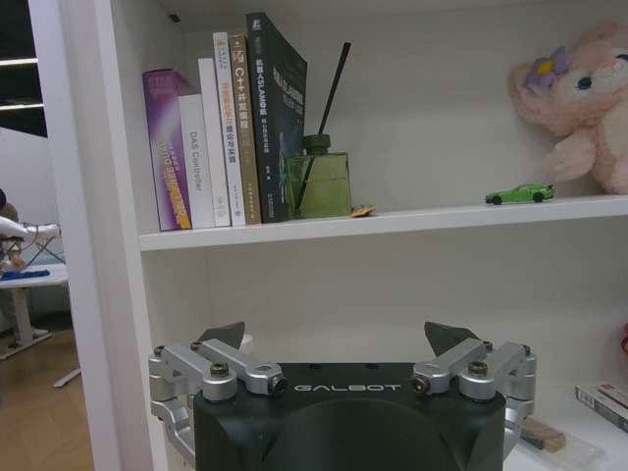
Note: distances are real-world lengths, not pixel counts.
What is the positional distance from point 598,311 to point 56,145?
3.266ft

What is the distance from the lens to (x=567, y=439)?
542 mm

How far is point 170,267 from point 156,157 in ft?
0.485

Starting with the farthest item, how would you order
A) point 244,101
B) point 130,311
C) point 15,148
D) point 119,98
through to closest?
point 15,148 → point 130,311 → point 244,101 → point 119,98

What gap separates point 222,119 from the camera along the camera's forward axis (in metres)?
0.482

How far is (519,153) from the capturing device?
0.656 metres

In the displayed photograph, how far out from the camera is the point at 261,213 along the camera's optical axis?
19.45 inches

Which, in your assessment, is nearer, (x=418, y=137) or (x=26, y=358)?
(x=418, y=137)

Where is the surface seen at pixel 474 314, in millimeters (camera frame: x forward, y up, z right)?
(687, -132, 285)

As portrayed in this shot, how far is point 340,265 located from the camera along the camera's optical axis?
684mm

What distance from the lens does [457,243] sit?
0.675 metres

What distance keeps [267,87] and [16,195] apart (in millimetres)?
4387

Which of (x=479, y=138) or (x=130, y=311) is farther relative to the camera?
(x=130, y=311)

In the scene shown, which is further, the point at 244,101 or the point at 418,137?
the point at 418,137

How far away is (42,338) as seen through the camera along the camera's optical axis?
351.7cm

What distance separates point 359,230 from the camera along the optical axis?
0.432m

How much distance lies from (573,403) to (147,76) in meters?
0.819

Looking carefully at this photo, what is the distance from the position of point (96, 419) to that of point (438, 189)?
0.753 metres

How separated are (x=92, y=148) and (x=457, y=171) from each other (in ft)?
2.108

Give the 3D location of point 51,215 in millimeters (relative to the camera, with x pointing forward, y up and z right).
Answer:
(4061, 268, -2788)

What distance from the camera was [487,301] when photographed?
0.684m

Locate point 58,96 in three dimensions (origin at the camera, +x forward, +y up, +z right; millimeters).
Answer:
(667, 251, -446)

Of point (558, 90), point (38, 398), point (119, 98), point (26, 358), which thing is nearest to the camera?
point (119, 98)
